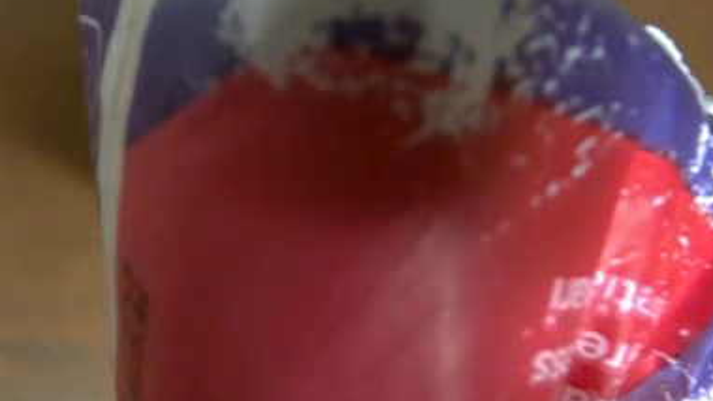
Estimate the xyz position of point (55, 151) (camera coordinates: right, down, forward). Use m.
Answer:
(-0.139, -0.022, 0.279)

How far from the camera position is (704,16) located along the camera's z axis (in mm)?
501

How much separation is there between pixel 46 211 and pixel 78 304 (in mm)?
44

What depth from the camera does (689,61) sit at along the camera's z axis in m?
0.482

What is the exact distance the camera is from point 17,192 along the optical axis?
0.879ft

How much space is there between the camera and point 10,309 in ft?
0.841

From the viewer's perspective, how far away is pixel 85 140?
0.285 meters

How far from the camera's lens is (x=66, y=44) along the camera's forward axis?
291 millimetres

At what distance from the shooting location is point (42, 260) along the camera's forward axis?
0.266 m

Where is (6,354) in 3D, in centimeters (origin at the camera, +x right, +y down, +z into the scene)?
(-15.1, 6.6, 25.2)

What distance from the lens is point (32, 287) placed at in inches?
10.31

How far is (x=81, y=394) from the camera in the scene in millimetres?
260

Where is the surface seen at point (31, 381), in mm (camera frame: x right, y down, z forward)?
(-141, 78, 253)
